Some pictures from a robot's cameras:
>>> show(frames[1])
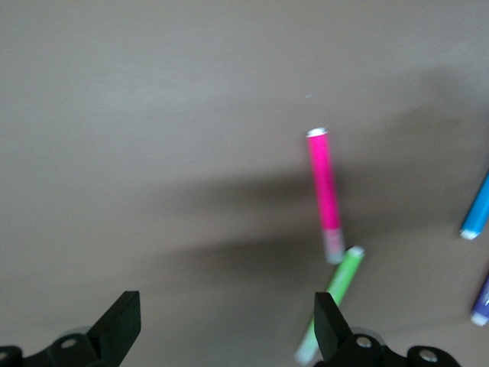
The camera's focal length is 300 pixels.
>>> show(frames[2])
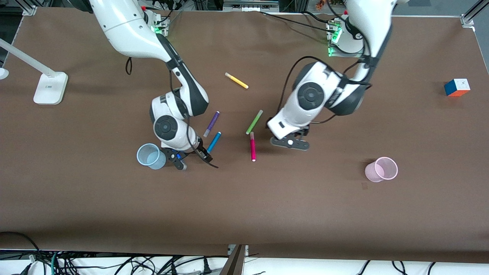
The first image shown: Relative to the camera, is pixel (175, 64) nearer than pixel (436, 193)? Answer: Yes.
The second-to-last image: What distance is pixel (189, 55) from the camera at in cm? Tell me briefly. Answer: Looks like 24.7cm.
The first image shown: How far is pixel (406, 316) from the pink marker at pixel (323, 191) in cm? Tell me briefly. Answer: Estimated: 17.4cm.
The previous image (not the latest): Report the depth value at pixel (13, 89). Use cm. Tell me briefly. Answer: 24.0cm from the camera.
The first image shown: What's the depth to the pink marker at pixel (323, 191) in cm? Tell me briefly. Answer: The camera is 27.5cm from the pink marker at pixel (323, 191).
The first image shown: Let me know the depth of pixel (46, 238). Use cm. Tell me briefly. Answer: Looks like 26.5cm.
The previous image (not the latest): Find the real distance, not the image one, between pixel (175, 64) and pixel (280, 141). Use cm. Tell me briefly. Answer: It comes to 11.2cm.
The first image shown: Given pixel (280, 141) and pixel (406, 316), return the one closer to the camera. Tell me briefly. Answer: Closer: pixel (280, 141)
